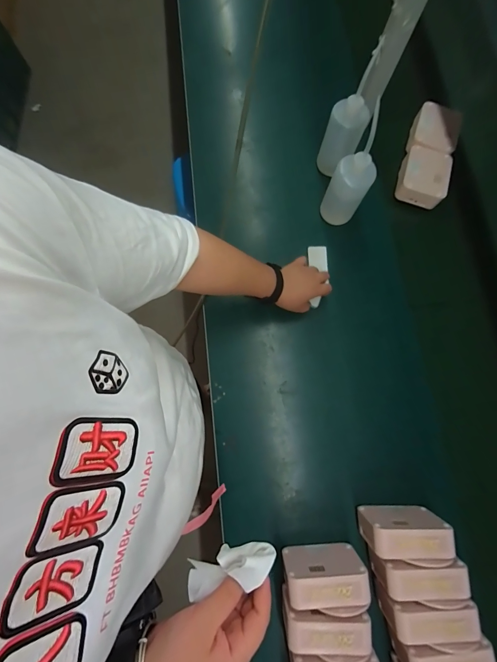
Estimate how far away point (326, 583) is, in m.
0.48
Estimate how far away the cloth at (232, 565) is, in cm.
32.7
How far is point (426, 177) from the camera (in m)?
0.68
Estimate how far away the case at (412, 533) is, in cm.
52.3
